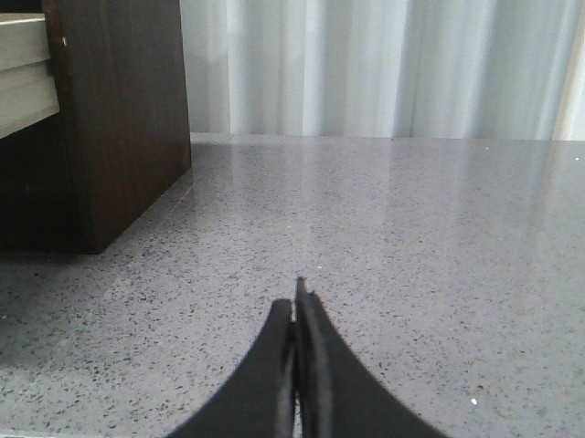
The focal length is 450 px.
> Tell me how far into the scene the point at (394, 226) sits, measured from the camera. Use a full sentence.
The distance from the camera to the point at (394, 226) is 421 millimeters.
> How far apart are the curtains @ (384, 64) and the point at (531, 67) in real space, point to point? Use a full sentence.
Between the curtains @ (384, 64) and the point at (531, 67), the distance is 232 millimeters.
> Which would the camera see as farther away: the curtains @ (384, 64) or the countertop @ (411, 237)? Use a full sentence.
Of the curtains @ (384, 64) and the countertop @ (411, 237), the one farther from the camera is the curtains.
